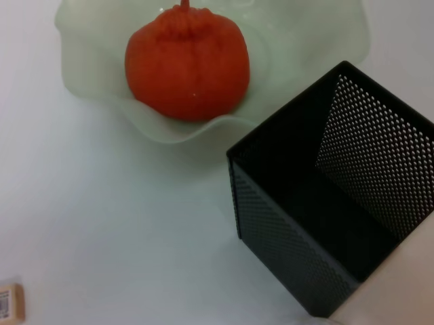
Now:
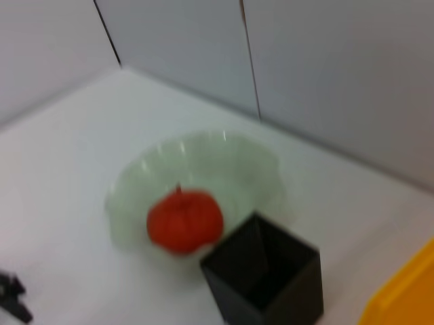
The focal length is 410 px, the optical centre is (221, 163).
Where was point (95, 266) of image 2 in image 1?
[40, 120]
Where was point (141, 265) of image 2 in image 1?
[113, 127]
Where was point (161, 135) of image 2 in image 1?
out of view
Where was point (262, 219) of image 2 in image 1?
[355, 78]
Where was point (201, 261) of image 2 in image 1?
[228, 149]
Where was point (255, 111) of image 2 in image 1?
out of view
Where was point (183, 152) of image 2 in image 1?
out of view
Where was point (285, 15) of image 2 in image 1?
out of view
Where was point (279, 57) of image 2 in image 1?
out of view
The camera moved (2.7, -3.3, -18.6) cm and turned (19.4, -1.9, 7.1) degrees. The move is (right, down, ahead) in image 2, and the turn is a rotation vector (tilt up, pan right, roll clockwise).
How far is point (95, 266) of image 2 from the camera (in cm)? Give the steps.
In image 1: (40, 120)
Lens distortion: small
With the camera's turn undone = (40, 120) rotated by (-19.4, 1.9, -7.1) degrees = (55, 283)
Disparity in x = 55 - 95 = -40 px
Pixels from centre = 55 - 221 = -166 px
Depth = (focal length · move right - pixels from centre · move ahead) / disparity = (410 · 2.7 - (-166) · (-18.6)) / (-40) = (1107 - 3087.6) / (-40) = -1980.6 / (-40) = 49.5 cm
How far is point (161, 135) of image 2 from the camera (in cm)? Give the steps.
In image 1: out of view, so can't triangulate
Depth by eye ≈ 67.9 cm
